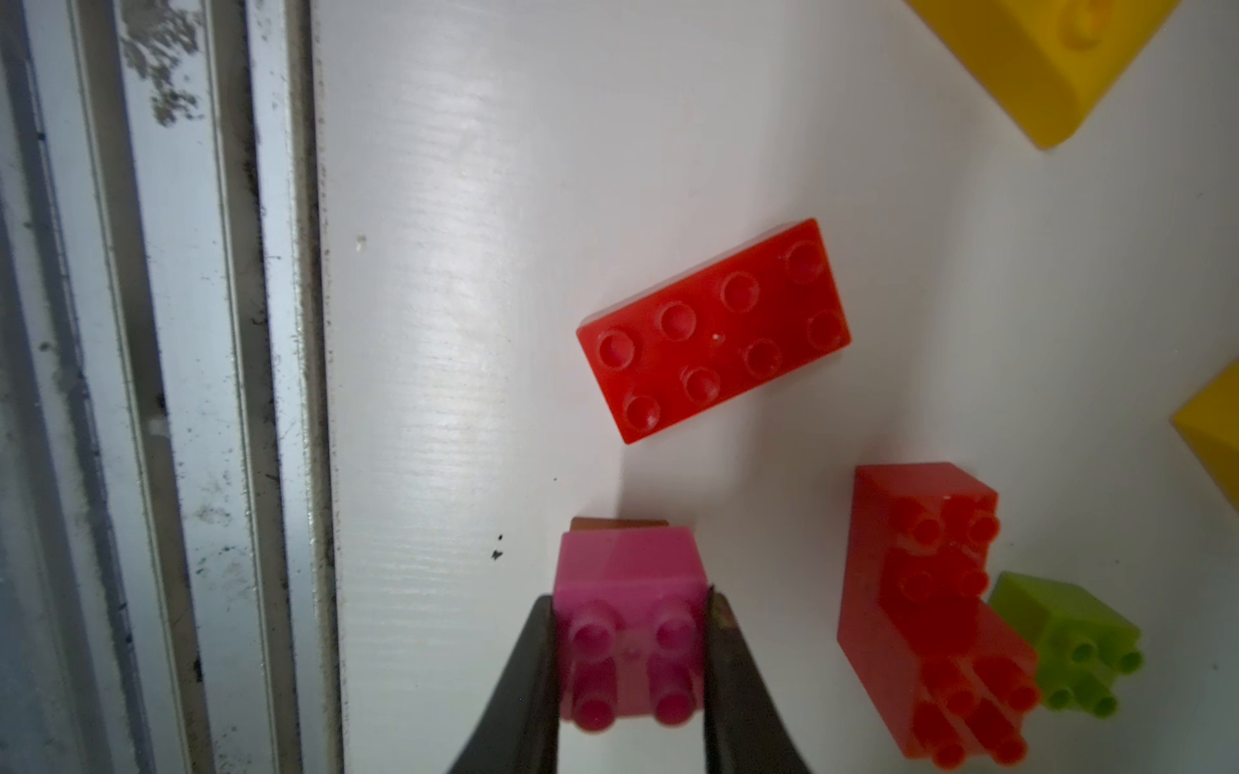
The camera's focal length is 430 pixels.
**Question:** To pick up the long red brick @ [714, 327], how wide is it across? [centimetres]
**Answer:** 3.2 centimetres

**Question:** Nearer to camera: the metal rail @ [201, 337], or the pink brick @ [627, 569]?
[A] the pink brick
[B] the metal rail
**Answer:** A

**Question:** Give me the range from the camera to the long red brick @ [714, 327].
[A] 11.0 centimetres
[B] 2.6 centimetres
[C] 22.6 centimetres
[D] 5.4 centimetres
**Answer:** A

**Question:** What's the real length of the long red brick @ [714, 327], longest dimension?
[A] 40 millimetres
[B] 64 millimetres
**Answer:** B

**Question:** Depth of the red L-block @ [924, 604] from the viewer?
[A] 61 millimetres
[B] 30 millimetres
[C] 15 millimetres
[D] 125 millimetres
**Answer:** D

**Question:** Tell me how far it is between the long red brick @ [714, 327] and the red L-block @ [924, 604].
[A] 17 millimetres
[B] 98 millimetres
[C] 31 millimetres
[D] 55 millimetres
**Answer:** B

